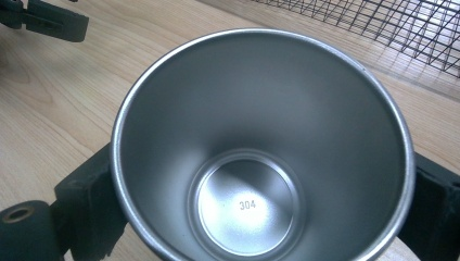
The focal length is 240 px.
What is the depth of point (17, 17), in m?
0.17
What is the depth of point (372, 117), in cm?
7.5
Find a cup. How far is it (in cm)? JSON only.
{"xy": [260, 135], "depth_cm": 11.0}
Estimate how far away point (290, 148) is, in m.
0.10
